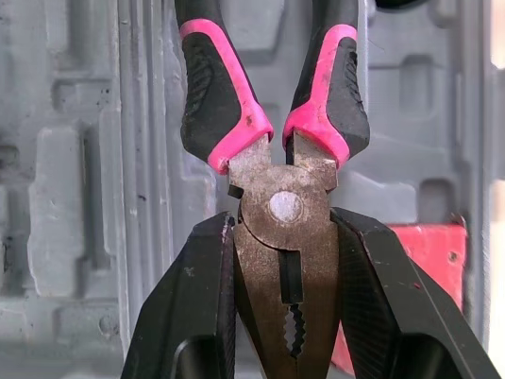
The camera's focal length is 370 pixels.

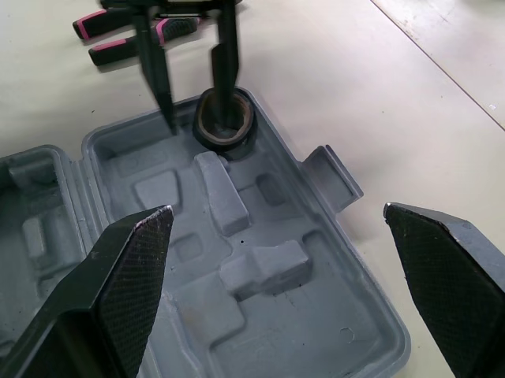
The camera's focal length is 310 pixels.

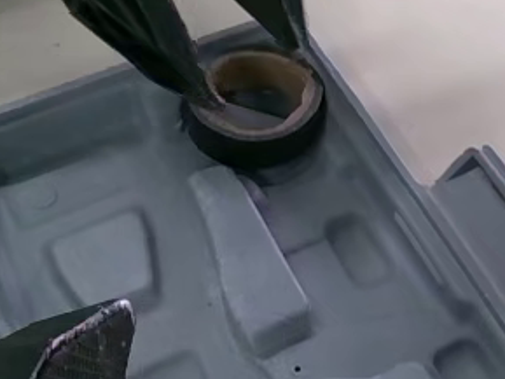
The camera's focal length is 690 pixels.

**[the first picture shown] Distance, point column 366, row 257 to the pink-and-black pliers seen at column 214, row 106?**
50 millimetres

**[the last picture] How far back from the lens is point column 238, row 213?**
195 millimetres

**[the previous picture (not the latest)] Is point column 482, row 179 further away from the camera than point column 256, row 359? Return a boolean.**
true

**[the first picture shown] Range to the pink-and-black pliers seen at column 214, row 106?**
92 millimetres

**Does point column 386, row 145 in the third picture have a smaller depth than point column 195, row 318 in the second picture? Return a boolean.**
false

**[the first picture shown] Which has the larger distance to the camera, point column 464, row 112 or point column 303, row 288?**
point column 464, row 112

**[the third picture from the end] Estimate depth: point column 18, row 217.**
142 millimetres

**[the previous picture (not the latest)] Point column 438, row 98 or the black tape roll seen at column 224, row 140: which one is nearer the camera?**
the black tape roll seen at column 224, row 140

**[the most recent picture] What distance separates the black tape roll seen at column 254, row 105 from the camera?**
222 millimetres

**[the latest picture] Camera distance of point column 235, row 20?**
253 millimetres

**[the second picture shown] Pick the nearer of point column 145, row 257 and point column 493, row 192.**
point column 145, row 257

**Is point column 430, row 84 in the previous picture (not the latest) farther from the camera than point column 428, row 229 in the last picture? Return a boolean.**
true

